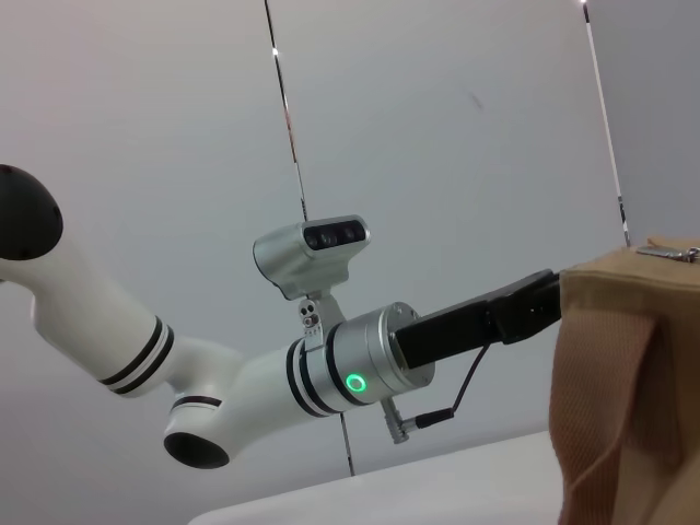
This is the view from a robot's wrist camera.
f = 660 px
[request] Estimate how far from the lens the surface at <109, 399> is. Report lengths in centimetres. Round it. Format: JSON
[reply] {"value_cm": 76}
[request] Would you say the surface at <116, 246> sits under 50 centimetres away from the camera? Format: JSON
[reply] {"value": false}
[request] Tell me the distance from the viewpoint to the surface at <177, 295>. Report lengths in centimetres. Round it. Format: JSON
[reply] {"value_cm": 79}
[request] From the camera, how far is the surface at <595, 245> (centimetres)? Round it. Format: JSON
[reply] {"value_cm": 87}
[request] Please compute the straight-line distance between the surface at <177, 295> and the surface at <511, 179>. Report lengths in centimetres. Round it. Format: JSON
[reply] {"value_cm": 44}
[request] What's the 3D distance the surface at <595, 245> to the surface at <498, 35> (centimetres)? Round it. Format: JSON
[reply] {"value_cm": 30}
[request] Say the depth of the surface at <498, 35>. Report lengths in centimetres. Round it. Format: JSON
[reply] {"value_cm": 86}
